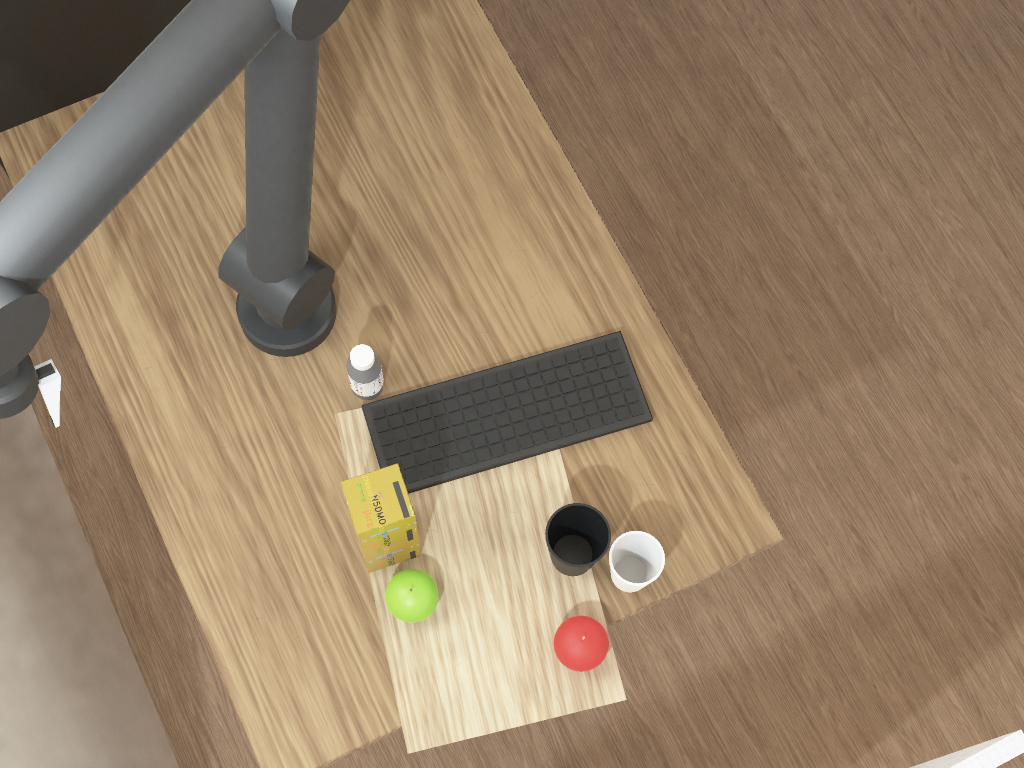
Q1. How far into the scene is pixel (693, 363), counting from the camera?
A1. 2.93 m

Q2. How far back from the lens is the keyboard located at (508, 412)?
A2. 1.90 m

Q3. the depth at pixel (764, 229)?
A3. 3.04 m

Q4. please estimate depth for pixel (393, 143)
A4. 2.05 m

